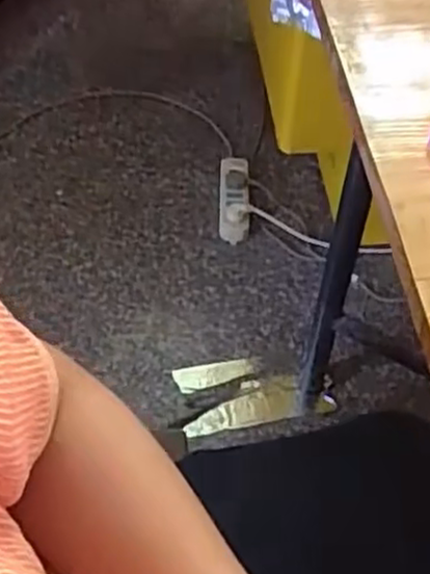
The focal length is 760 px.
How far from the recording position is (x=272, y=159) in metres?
1.562

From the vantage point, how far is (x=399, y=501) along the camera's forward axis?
1.985ft

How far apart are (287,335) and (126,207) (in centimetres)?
43.6

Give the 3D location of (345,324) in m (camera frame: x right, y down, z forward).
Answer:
(0.189, 0.055, 1.093)

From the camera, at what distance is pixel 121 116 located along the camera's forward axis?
166.1 centimetres

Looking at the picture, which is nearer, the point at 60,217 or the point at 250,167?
the point at 60,217

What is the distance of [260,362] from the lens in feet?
4.086

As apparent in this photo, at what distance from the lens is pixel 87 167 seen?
5.276 feet

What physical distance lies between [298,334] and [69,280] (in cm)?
42.7

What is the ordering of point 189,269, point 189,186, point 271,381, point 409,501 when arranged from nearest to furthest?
point 409,501 < point 271,381 < point 189,269 < point 189,186

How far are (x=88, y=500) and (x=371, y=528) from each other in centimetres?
32.7

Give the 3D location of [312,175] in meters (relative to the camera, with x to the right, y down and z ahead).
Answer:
(0.191, -0.219, 1.486)

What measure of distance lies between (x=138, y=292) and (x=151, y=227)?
158mm

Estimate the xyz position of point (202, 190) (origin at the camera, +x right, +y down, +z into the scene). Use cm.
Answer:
(-2.6, -19.5, 154.7)

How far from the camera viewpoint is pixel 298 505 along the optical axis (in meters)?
0.630

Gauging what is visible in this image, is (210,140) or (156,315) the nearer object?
(156,315)

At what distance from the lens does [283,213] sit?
1469 mm

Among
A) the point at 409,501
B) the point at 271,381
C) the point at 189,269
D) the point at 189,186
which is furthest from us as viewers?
the point at 189,186

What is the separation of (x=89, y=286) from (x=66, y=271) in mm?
53

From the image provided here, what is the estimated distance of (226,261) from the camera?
138.7 centimetres

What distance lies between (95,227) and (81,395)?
3.585ft

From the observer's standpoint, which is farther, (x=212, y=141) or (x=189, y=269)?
(x=212, y=141)

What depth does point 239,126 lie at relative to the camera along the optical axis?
1618 millimetres
